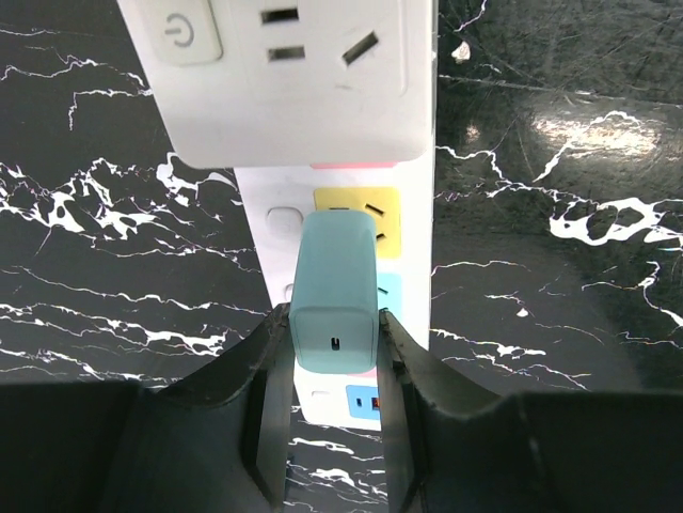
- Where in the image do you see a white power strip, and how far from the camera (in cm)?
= (411, 268), 18 cm
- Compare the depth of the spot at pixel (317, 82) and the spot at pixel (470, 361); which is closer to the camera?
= spot at pixel (317, 82)
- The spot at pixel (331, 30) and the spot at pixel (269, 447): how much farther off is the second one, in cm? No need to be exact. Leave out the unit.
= 2
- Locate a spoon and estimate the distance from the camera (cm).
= no spoon in view
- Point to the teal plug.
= (336, 282)
